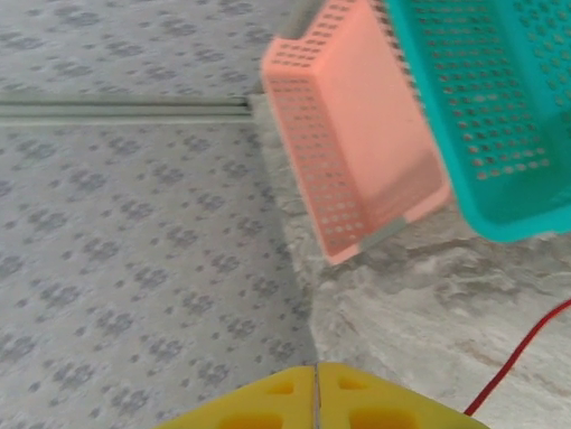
Query: What's the distance from my viewpoint to pixel <553, 180>? A rough figure will do.
Result: approx. 33 centimeters
Query: Pixel <509, 7> vs pixel <338, 38>: is the first one nearer the camera?
Result: yes
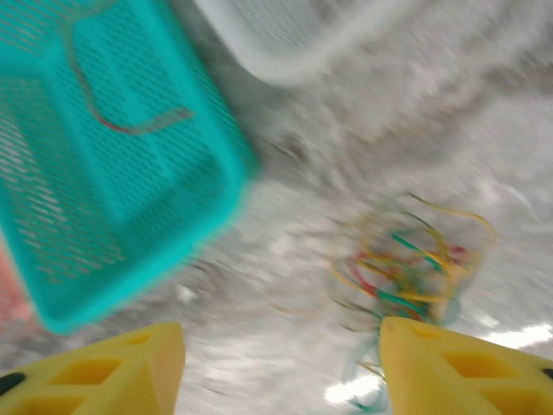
Query: What's the distance from my viewpoint to pixel <43, 156>? A rough figure will do.
Result: approx. 37 centimeters
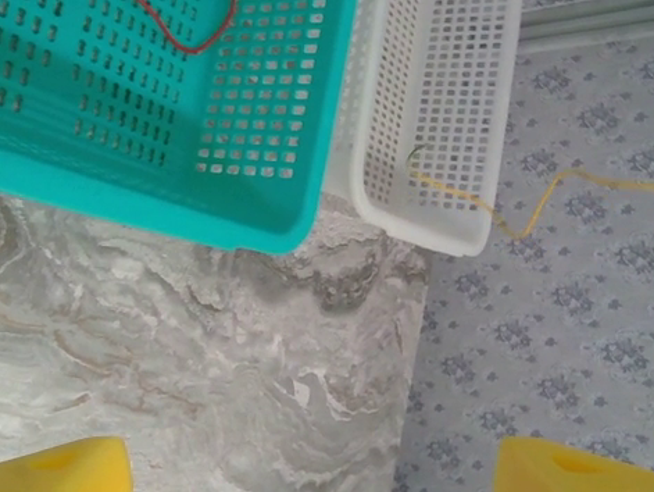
Query: What's the distance from my viewpoint to pixel <297, 394>? A rough figure will do.
Result: approx. 52 centimeters
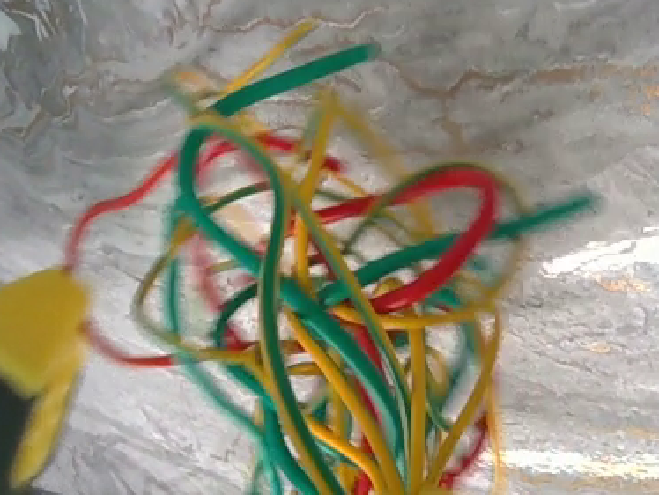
Query: What's the distance from my viewpoint to pixel <533, 103>? A rough figure will do.
Result: approx. 15 centimeters
